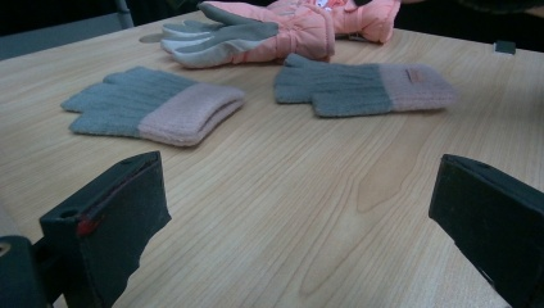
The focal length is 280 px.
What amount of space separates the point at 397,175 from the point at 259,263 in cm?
10.7

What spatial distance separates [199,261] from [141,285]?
0.027m

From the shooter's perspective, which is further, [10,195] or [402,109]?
[402,109]

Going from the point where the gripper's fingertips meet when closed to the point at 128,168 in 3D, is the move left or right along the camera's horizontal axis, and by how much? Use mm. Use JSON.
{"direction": "left", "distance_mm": 50}

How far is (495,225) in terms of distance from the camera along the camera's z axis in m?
0.068

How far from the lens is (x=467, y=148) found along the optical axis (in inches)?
8.03

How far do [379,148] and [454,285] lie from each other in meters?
0.102

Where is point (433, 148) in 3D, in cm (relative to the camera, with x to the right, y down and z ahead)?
(11.9, -0.5, 20.4)

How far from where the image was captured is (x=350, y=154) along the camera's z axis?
200mm

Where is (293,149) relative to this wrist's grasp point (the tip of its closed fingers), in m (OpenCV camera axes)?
(0.006, -0.011, 0.092)

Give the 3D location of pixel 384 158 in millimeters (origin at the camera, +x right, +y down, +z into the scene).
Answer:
(79, 3, 196)

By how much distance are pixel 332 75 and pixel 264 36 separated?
3.77 inches

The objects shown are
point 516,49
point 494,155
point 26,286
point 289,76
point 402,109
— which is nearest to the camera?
point 26,286

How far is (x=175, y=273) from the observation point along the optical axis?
0.133 meters

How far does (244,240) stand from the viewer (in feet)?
0.481

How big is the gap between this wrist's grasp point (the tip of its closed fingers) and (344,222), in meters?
0.059

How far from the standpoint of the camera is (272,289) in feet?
0.415

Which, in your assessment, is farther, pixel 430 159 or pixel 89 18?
pixel 89 18

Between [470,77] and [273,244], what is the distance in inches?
11.54

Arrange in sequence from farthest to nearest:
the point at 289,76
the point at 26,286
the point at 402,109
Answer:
the point at 289,76 > the point at 402,109 > the point at 26,286

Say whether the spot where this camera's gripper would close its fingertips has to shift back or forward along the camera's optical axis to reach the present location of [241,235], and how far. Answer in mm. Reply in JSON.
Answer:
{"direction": "forward", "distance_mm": 35}

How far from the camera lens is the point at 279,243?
0.477 ft

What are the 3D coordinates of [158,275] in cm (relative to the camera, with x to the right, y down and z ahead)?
(-5.4, 5.8, 13.2)

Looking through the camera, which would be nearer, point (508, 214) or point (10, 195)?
point (508, 214)

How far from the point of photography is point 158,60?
35.0cm

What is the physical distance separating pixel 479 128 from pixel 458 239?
18.9cm

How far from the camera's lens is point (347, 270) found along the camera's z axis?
5.22 inches
